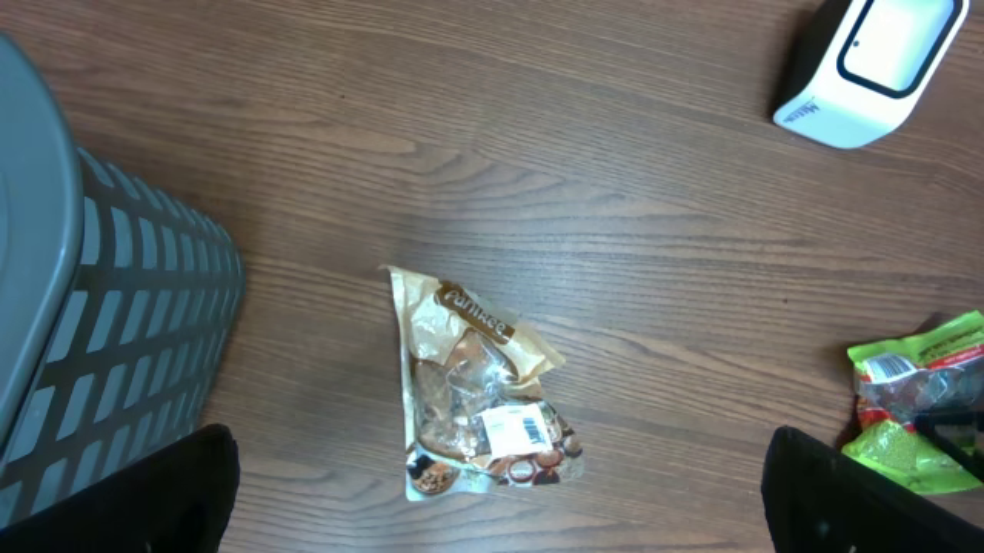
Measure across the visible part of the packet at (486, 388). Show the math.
Real size ≈ 15.5 cm
Endpoints: (478, 297), (495, 485)
Size in the image = √((495 - 478)² + (485 - 297)²) = 189 px
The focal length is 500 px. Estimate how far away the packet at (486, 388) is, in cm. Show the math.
Distance = focal length · real size / size in the image = 500 · 15.5 / 189 = 41.0 cm
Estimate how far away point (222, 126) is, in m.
0.411
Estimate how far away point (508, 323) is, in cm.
41.5
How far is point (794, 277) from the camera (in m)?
0.458
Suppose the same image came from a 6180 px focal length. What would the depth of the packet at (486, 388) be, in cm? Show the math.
Distance = focal length · real size / size in the image = 6180 · 15.5 / 189 = 506.8 cm
